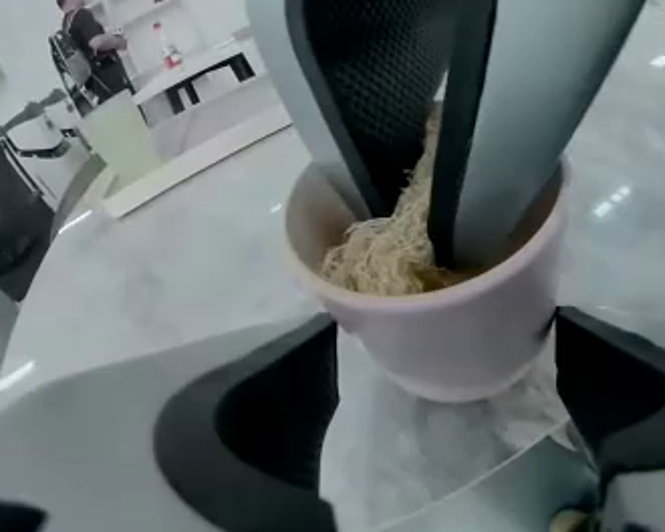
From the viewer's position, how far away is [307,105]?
95mm

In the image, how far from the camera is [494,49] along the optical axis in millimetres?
44

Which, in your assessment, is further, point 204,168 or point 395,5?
point 204,168

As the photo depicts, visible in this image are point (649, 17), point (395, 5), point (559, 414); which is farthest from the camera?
point (649, 17)

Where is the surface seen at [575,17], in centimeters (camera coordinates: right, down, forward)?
(4.1, -4.3, 2.9)

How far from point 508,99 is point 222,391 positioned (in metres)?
0.075

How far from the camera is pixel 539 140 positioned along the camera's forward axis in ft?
0.170

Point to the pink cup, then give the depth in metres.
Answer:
(446, 329), 0.085 metres

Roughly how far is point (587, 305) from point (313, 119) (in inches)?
5.78

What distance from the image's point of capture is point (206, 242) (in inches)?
10.82

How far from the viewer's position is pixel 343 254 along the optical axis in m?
0.094

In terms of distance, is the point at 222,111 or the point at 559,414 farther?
the point at 222,111

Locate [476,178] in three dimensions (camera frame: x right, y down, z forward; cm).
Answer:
(3.6, -2.1, 7.0)

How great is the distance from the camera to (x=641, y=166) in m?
0.128

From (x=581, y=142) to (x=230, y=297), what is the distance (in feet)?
0.921

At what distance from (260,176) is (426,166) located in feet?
0.770

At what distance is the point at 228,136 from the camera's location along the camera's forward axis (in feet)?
1.144

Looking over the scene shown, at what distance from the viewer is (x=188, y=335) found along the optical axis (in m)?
0.220
